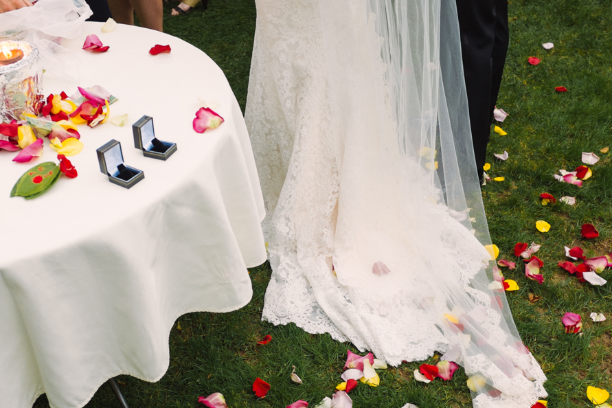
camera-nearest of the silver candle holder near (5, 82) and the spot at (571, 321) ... silver candle holder near (5, 82)
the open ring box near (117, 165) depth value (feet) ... 4.2
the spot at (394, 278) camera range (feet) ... 6.4
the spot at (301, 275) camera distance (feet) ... 6.6
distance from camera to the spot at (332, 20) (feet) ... 5.5
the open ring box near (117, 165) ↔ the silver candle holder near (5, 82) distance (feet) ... 0.9
